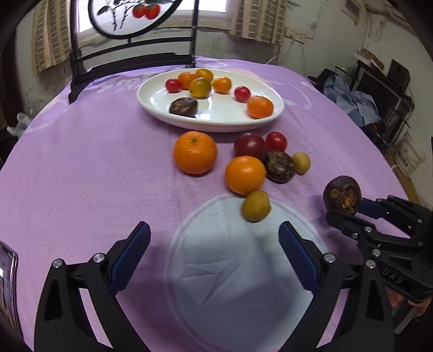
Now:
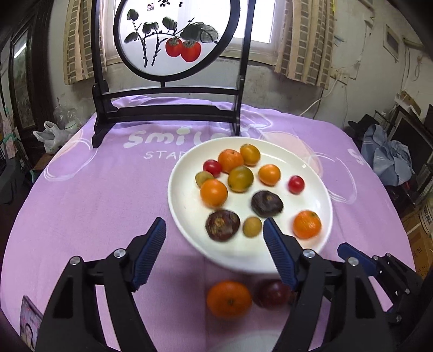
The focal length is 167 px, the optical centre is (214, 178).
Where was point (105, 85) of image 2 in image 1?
[79, 52]
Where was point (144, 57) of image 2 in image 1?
[113, 23]
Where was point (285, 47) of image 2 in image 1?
[238, 12]
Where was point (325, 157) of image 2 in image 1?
[277, 83]
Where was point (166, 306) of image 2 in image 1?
[135, 177]
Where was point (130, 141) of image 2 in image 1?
[102, 88]
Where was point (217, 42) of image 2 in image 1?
[173, 1]
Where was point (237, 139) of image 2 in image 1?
[193, 69]
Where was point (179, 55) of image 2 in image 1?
[143, 16]
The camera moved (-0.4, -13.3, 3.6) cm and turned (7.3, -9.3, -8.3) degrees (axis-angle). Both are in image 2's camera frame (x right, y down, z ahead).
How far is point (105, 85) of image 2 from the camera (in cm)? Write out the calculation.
Match in image 1: (79, 52)
Lens distortion: too large to triangulate
Depth ≈ 31.3 cm
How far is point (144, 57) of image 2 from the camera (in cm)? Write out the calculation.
Match in image 1: (113, 23)
Lens distortion: too large to triangulate
Depth ≈ 27.4 cm
